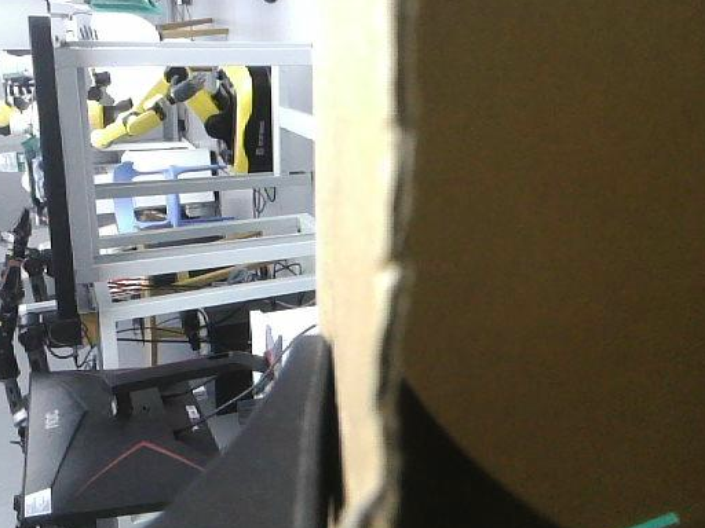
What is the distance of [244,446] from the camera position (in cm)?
8.3

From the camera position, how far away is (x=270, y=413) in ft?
0.296

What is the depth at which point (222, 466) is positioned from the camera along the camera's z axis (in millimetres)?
78

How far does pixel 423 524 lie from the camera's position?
0.067 m

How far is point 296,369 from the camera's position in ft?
0.334
